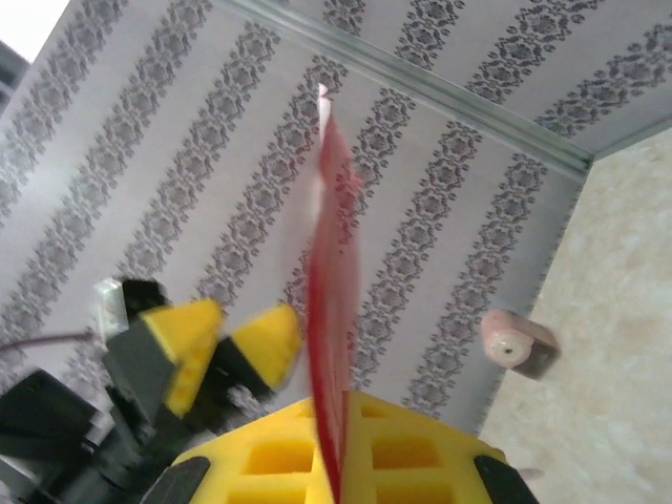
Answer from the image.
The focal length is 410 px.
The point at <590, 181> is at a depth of 65 cm.
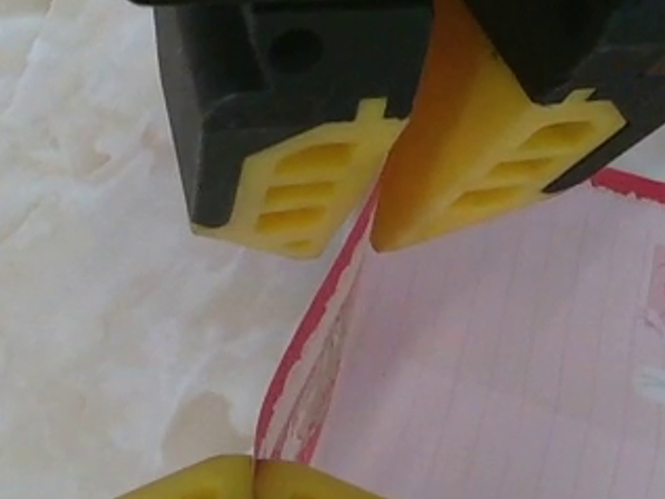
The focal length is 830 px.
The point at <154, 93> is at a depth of 29 cm.
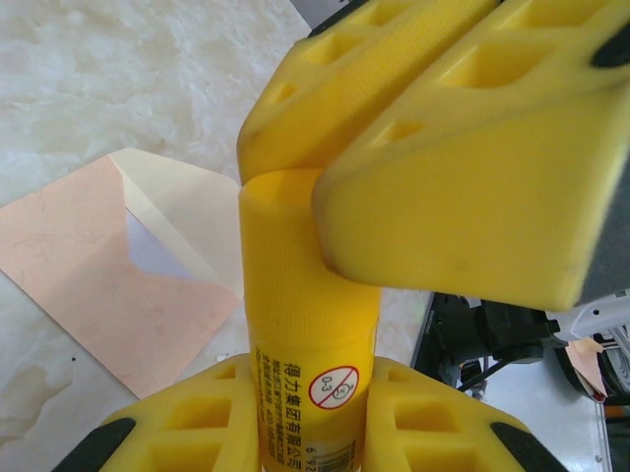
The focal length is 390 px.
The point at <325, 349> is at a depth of 6 cm.
